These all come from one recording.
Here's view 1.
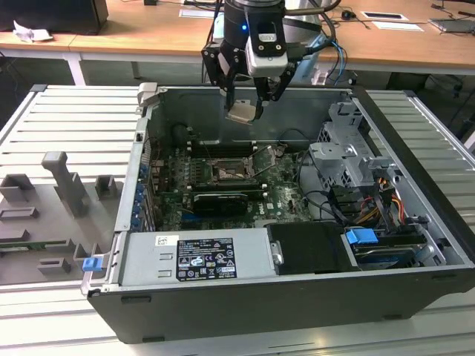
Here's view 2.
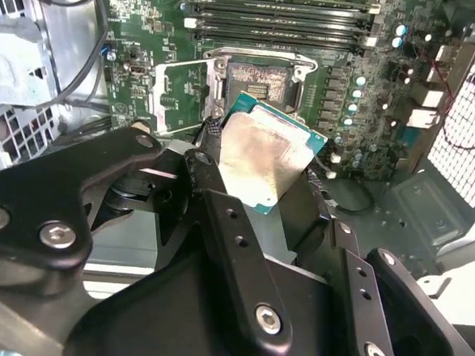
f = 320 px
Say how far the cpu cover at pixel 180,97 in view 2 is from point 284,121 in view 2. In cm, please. 19.5
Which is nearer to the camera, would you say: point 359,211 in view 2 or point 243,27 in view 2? point 243,27 in view 2
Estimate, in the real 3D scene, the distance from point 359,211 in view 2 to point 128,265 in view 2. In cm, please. 21.8
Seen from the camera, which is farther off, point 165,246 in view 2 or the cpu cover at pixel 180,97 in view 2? cpu cover at pixel 180,97 in view 2
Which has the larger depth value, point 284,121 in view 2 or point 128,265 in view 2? point 128,265 in view 2
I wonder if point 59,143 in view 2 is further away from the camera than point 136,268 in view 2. Yep.
